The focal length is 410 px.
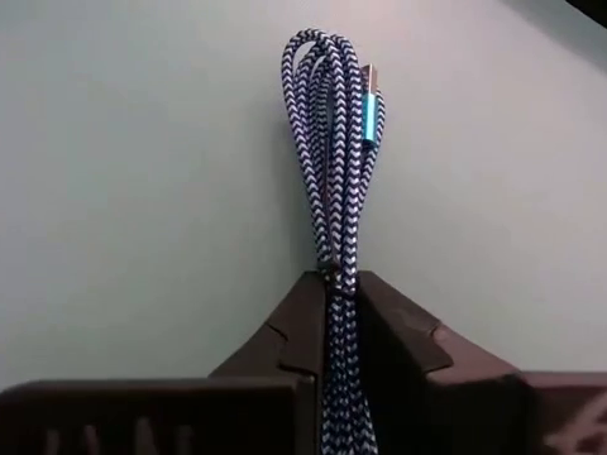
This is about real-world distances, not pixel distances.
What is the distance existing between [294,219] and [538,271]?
74 millimetres

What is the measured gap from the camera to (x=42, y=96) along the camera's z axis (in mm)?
133

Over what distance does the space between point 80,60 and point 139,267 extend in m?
0.077

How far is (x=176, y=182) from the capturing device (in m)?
0.126

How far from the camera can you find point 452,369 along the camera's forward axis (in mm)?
60

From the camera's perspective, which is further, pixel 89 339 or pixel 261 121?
pixel 261 121

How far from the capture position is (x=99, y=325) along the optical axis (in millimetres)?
110

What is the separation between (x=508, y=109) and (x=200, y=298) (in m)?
0.121

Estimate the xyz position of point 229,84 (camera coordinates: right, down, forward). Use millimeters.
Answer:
(-25, -49, 140)

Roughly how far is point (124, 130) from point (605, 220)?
15.5cm

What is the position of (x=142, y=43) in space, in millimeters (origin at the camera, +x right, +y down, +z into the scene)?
(-56, -64, 143)

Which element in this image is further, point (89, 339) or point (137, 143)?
point (137, 143)

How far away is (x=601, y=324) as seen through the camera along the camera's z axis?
117mm

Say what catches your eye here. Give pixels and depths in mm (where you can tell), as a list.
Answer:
- dark blue-and-white braided cable [334,166]
- green table [71,190]: 123 mm

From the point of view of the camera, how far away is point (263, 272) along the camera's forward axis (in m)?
0.118

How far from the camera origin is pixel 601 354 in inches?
4.48

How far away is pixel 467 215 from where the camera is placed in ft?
0.420

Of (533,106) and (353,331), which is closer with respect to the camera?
(353,331)
